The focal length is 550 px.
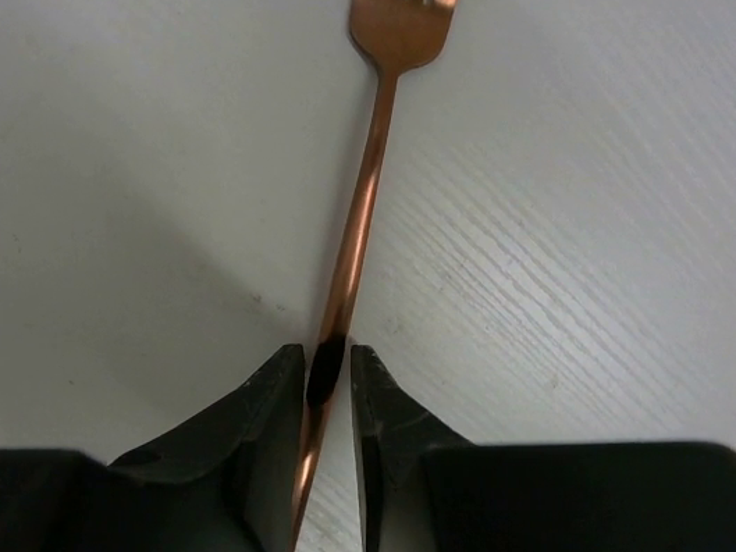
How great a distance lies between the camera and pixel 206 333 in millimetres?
149

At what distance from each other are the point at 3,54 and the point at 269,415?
11.8cm

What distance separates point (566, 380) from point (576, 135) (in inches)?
2.84

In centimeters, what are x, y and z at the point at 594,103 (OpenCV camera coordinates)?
(6.5, -4.9, 15.7)

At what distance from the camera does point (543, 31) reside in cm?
15.3

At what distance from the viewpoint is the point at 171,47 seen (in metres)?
0.14

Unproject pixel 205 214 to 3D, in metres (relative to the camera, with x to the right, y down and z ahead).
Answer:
(-0.044, -0.016, 0.146)

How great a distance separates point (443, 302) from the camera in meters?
0.16

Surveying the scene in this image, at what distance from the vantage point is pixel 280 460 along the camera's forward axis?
0.10m

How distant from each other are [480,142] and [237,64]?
0.227 ft

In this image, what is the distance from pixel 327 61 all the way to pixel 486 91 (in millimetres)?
44

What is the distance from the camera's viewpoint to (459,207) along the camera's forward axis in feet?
0.51

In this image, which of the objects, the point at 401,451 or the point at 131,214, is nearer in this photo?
the point at 401,451

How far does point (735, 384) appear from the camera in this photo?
6.79 inches

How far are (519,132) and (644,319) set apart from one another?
69mm

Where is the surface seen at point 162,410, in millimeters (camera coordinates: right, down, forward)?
(-57, 38, 149)

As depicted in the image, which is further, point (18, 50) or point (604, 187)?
point (604, 187)

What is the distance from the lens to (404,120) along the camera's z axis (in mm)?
151

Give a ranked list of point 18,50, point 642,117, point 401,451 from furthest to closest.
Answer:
point 642,117 → point 18,50 → point 401,451

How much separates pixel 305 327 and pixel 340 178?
4.2 centimetres

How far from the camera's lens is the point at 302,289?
0.15 metres

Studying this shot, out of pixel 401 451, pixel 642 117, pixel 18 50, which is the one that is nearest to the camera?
pixel 401 451
